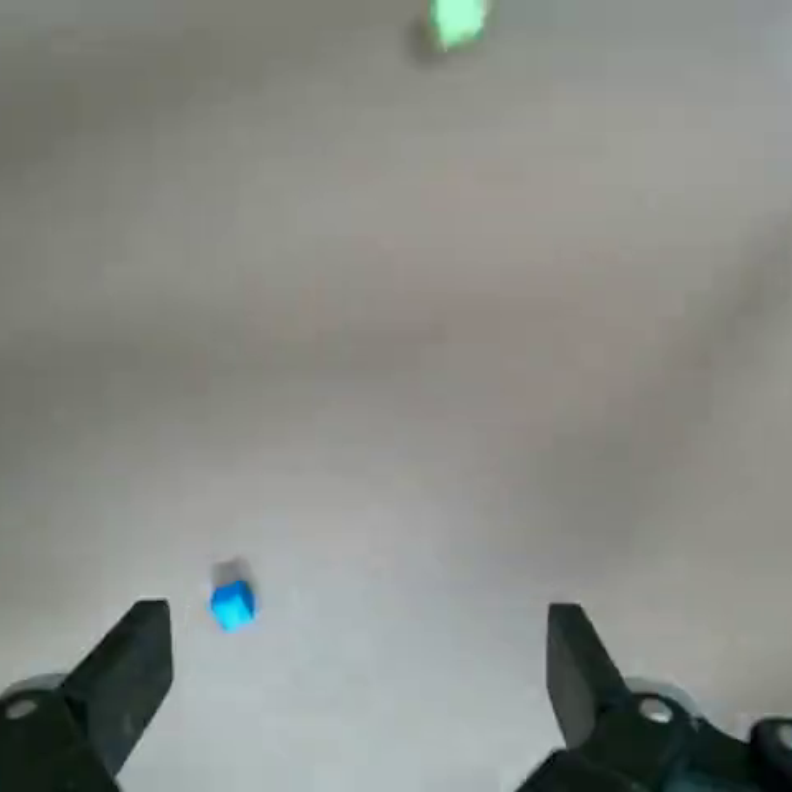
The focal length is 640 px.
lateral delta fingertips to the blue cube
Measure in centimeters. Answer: 9.6 left
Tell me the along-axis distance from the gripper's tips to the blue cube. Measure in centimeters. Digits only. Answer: 21.9
